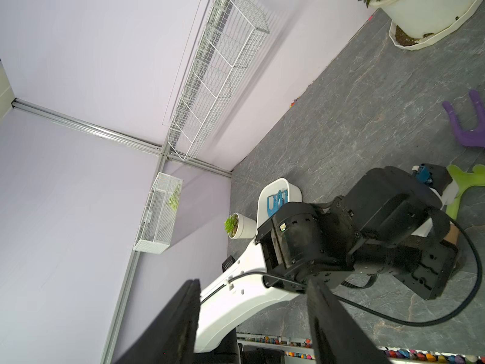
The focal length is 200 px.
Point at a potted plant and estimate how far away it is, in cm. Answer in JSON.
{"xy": [239, 225], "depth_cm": 73.8}
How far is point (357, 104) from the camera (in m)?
0.524
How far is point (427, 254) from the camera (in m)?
0.243
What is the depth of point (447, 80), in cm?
36.7
